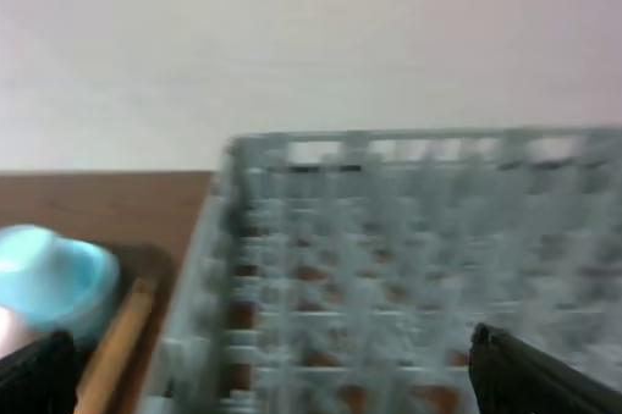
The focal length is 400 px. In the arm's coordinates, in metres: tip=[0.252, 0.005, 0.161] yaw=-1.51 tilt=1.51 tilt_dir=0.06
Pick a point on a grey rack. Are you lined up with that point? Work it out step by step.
Grey rack: at (384, 237)
Where the gripper would land, going straight down: below the image
Gap right in the image ≈ 0.116 m
Gap up in the image ≈ 0.298 m
Image right, in the arm's axes = (cos(yaw), sin(yaw)) = (cos(-1.51), sin(-1.51)) = (0.061, -0.998)
Image up, in the arm's axes = (-sin(yaw), cos(yaw)) = (0.998, 0.061)
Move = gap right × image right + gap up × image up = 0.116 × (0.061, -0.998) + 0.298 × (0.998, 0.061) = (0.304, -0.098) m
Target = tip + move = (0.252, 0.005) + (0.304, -0.098) = (0.556, -0.093) m
Distance to move = √(0.304² + (-0.098)²) = 0.319 m
Lined up (within 0.02 m)? 0.319 ≥ 0.02, so no
